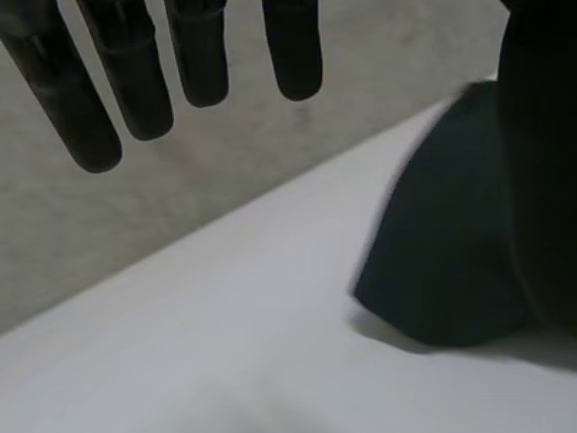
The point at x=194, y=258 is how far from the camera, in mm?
625 millimetres
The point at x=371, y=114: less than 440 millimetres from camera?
no
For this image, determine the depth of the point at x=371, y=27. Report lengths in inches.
31.0 inches
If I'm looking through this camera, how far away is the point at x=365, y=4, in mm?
780 millimetres
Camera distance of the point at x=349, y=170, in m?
0.717 metres
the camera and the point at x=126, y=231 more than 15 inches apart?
yes
